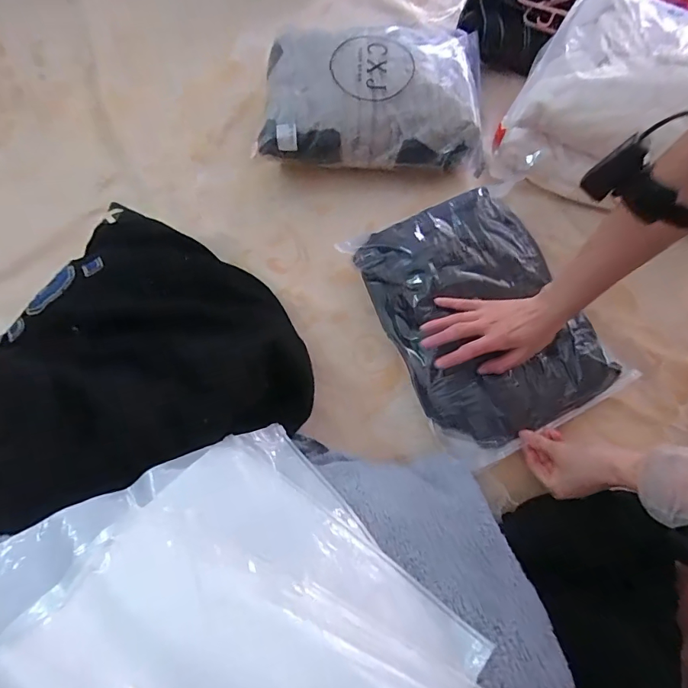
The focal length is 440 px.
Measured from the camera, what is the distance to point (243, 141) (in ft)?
2.663

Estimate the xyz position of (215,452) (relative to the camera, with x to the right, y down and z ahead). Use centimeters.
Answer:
(-13.7, 11.6, 46.7)

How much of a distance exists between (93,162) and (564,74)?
0.745 metres

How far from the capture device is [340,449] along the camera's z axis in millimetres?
590

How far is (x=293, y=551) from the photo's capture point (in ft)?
1.290

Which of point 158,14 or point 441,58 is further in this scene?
point 158,14

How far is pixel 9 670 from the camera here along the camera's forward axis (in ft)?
1.030

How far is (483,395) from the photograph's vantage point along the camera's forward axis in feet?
1.899

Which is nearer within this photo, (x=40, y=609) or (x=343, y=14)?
(x=40, y=609)

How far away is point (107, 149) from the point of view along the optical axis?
736 millimetres

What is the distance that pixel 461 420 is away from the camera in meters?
0.580

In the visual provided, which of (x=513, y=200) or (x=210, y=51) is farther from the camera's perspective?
(x=210, y=51)

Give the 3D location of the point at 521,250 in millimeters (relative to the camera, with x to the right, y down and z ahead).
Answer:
(249, -131, 615)

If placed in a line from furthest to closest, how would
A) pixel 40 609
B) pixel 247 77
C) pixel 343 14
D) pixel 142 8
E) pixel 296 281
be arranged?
pixel 142 8 > pixel 343 14 > pixel 247 77 > pixel 296 281 > pixel 40 609

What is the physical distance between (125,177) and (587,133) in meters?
0.727

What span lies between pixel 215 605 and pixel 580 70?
2.616ft

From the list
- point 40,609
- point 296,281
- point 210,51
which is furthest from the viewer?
point 210,51

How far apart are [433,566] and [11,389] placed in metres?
0.528

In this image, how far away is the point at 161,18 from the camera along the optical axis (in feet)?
3.745

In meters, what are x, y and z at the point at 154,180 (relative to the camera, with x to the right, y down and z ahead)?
(-0.324, -0.280, 0.750)

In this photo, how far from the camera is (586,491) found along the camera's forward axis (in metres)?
0.521

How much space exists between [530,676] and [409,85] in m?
0.751

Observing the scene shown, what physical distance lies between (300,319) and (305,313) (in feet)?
0.041
